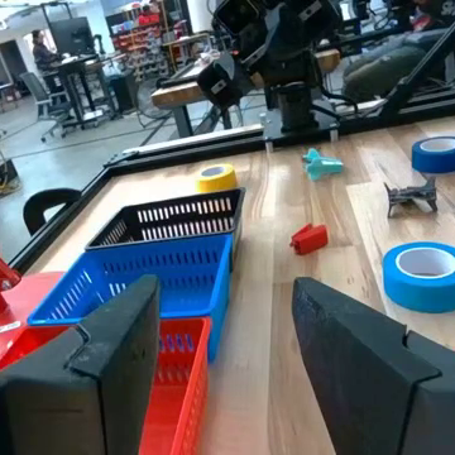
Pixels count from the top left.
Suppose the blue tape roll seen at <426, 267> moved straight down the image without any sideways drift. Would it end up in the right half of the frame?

yes

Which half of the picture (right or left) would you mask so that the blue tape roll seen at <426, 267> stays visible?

left

